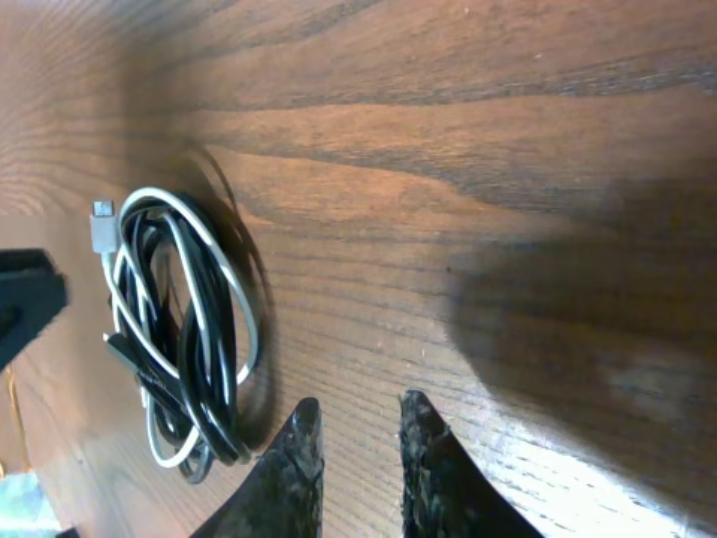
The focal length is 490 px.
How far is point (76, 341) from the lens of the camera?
1.299ft

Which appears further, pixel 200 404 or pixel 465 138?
pixel 200 404

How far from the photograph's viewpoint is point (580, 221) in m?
0.08

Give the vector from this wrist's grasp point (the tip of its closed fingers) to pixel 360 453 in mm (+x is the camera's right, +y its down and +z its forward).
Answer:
(3, 18, 43)

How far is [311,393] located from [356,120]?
0.08 meters

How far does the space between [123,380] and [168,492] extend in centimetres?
7.8

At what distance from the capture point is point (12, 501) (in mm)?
849

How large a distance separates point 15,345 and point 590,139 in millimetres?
193

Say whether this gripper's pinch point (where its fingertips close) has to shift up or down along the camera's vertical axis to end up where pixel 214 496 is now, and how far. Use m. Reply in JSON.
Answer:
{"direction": "down", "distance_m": 0.073}

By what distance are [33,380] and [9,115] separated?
0.35 metres

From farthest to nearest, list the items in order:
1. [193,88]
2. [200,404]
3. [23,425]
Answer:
[23,425], [193,88], [200,404]

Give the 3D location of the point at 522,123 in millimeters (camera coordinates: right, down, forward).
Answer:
(30, -26, 88)

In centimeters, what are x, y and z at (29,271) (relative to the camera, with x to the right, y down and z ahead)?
(-12.6, 0.1, 18.1)

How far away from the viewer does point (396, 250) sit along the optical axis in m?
0.12

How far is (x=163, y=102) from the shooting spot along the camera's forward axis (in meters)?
0.20

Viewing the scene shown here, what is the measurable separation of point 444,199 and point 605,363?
4.4 centimetres

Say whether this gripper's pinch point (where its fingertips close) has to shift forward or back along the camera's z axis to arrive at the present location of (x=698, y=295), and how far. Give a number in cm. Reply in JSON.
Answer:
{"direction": "back", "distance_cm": 2.2}

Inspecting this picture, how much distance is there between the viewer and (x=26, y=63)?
373 millimetres

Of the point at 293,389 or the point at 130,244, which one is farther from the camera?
the point at 130,244

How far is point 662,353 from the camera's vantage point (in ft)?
0.25

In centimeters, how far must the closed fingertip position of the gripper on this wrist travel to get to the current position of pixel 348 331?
4.2

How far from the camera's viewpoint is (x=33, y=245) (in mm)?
467

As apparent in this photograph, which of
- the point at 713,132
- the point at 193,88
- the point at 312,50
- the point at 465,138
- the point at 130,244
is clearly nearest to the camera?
the point at 713,132

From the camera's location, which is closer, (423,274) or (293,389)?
(423,274)

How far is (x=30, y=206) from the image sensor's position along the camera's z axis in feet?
1.48

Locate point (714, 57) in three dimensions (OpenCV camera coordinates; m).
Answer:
(0.049, -0.029, 0.067)

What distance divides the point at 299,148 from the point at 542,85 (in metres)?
0.07
